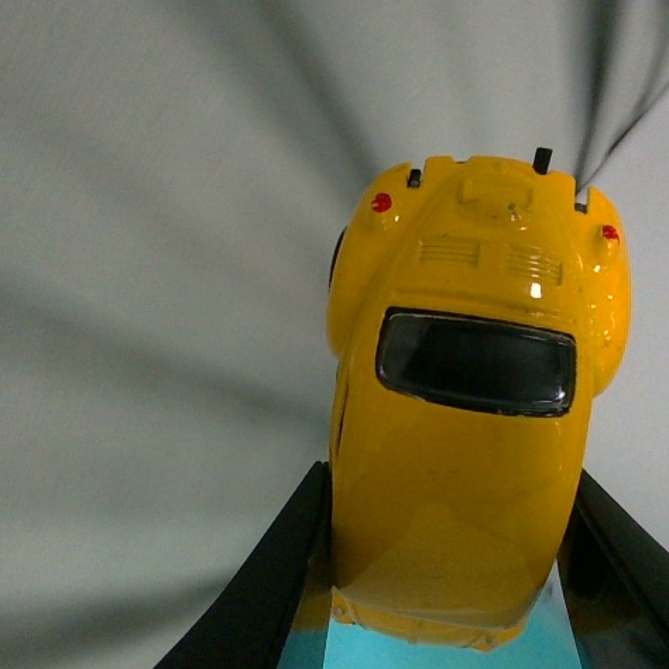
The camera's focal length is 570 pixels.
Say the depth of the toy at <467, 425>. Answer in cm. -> Approximately 7 centimeters.
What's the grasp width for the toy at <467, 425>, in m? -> 0.03 meters, roughly.
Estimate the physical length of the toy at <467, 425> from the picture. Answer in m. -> around 0.08 meters
